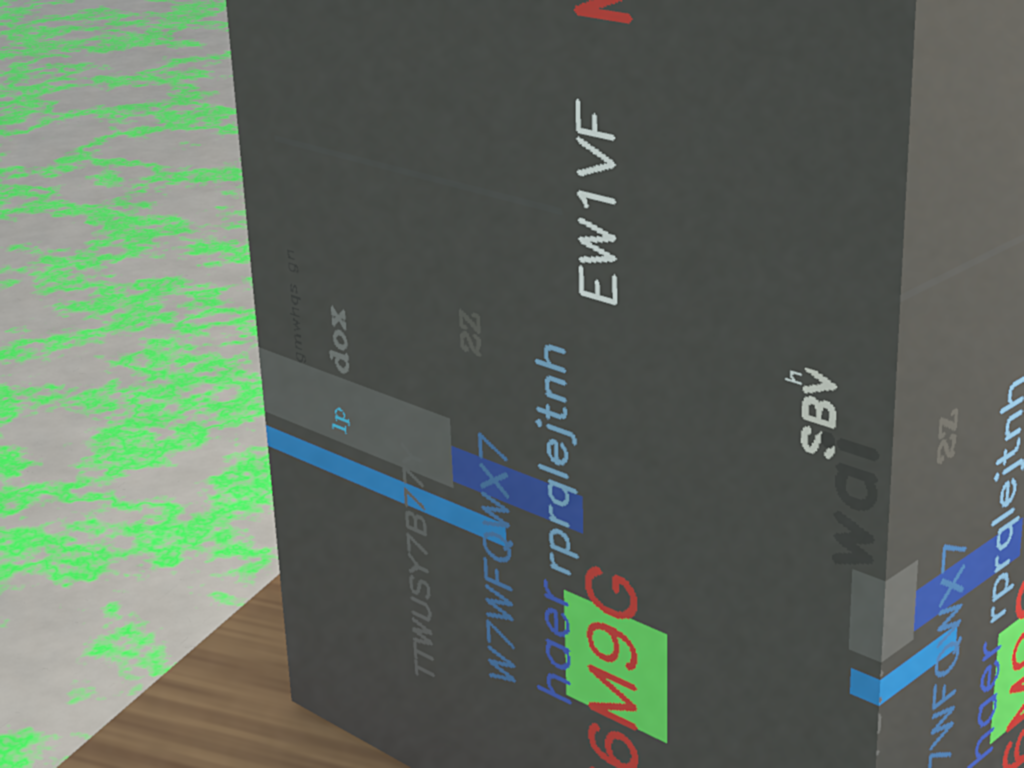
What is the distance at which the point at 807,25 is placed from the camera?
0.287m

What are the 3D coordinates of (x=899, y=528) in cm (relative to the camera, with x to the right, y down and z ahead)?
(6.5, 2.4, 31.0)

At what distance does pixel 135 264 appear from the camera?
2.647m

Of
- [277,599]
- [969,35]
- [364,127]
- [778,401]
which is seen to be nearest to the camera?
[969,35]

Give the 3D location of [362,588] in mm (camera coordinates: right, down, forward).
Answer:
(-34, 47, 419)

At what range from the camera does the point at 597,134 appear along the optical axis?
325mm

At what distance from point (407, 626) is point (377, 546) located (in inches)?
0.76

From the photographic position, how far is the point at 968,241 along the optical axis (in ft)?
0.991

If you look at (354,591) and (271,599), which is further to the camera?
(271,599)

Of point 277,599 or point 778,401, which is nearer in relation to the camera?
point 778,401

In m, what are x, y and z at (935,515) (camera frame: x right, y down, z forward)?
(0.073, 0.023, 0.318)

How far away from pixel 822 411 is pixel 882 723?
58 mm

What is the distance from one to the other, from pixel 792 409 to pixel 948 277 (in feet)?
0.113

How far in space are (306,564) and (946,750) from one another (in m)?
0.158

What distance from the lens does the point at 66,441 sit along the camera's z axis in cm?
209.0

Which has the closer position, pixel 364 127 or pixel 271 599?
pixel 364 127

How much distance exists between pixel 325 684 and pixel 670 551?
0.424 feet

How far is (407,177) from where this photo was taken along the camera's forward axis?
365 millimetres

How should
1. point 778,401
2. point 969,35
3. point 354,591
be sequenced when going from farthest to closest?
point 354,591
point 778,401
point 969,35

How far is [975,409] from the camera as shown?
1.046 ft

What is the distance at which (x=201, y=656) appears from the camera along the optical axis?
47.9 centimetres

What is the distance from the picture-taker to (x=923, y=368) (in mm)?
302

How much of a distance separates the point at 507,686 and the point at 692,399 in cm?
9.5
